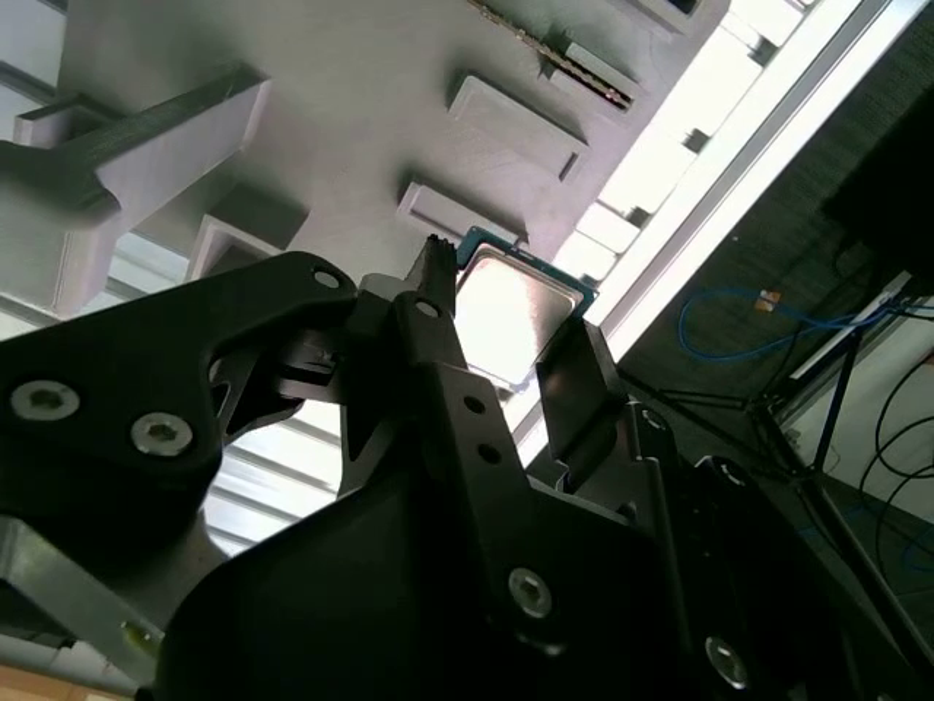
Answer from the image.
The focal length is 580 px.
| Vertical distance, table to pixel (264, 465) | 0mm. |
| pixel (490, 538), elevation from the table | 207mm. |
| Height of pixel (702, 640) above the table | 215mm. |
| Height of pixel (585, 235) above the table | 0mm. |
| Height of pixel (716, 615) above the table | 211mm. |
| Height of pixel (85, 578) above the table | 215mm. |
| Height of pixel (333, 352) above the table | 158mm. |
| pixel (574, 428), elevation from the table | 152mm. |
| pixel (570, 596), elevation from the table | 212mm. |
